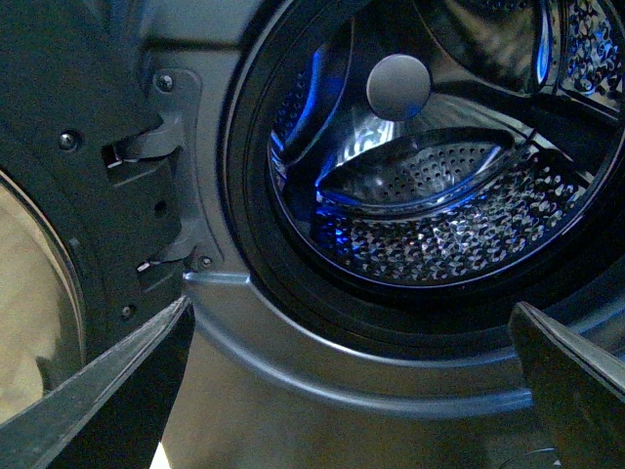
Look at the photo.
In this picture, how far from the camera is pixel (343,147)? I need it in cm. Leave out the unit. 73.4
camera to pixel (59,115) distance pls
I need it in cm. Leave out the unit. 19.1
Quick one: depth of pixel (265,138)? I need it in cm. Leave out the unit. 28.2
Depth reading at pixel (562,255)? I need it in cm. Leave out the unit. 41.6
Work out which of pixel (158,266) and pixel (580,267) is closer to the camera. pixel (158,266)
